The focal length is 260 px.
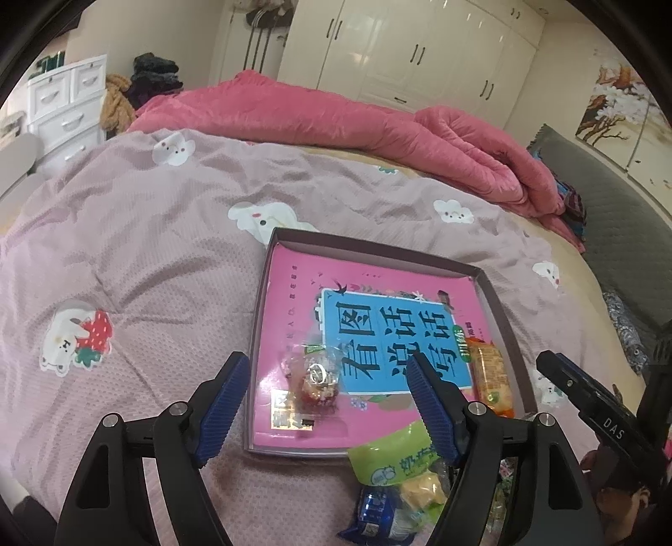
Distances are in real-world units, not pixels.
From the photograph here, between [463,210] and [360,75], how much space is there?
2.238m

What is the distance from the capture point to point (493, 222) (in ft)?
1.565

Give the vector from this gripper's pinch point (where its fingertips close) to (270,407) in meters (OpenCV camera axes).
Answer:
(-0.047, 0.059, 0.053)

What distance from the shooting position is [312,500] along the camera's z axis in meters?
0.144

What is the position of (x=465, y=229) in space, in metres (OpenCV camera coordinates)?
(0.255, -0.110, 0.437)

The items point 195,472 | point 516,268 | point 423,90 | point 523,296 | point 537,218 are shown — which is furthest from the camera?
point 423,90

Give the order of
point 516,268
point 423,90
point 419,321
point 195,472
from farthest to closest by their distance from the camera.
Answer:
point 423,90
point 516,268
point 419,321
point 195,472

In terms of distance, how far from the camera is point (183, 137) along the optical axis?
37.2cm

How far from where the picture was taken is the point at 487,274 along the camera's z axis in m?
0.380

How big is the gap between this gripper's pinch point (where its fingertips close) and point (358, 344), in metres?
0.119

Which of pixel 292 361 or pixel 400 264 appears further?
pixel 400 264

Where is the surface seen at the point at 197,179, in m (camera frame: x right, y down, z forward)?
(-0.206, -0.167, 0.338)

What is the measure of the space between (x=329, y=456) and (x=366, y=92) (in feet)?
8.779

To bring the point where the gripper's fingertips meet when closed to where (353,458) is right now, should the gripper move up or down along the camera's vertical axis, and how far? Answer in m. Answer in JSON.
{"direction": "down", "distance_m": 0.079}

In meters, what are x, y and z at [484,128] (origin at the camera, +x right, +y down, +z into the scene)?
(0.588, -0.611, 0.723)

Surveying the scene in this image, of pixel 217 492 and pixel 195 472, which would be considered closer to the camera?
pixel 195 472

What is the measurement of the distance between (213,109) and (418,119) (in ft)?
2.429

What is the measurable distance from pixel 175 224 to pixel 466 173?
2.527 ft

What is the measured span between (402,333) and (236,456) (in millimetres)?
198

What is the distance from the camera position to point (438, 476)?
14.2cm

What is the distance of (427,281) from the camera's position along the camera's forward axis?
0.332m

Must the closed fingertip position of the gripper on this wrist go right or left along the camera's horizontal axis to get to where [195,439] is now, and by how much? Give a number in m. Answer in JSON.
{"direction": "left", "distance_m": 0.041}

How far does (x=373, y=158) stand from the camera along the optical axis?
0.649 meters

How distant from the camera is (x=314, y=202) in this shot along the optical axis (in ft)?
1.224

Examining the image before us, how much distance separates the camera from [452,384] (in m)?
0.087

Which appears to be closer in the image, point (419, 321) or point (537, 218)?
point (419, 321)

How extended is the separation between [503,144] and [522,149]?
9.5 centimetres
